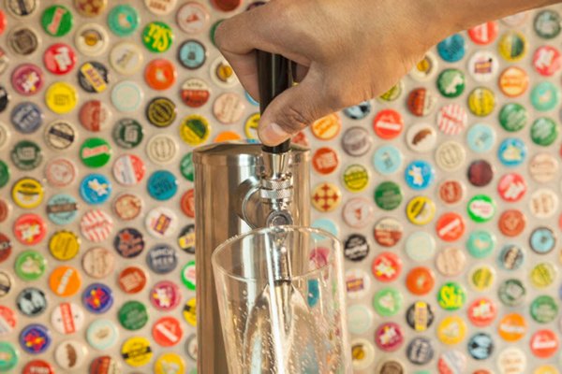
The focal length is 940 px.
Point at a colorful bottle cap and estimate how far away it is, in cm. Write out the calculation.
Position in the image: (91, 39)
Opposite edges: (74, 36), (109, 42)
Apparent span = sqrt((109 - 74)**2 + (42 - 36)**2) = 36 px
True span ~ 3.4 cm
Distance from the camera = focal length * true span / apparent span = 940 * 3.4 / 36 = 88.8 cm
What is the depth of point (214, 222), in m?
0.60
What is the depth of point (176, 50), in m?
0.93
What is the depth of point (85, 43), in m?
0.91
